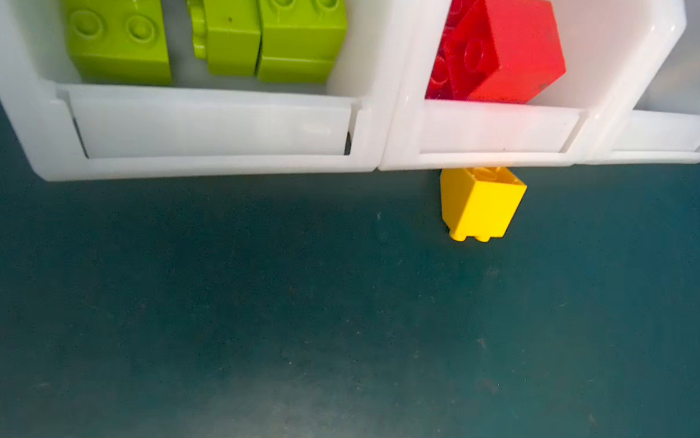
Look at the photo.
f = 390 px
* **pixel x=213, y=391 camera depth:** 6.4 inches
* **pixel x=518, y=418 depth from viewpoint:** 8.3 inches
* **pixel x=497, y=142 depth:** 7.3 inches
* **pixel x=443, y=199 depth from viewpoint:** 8.3 inches
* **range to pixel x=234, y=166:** 5.9 inches
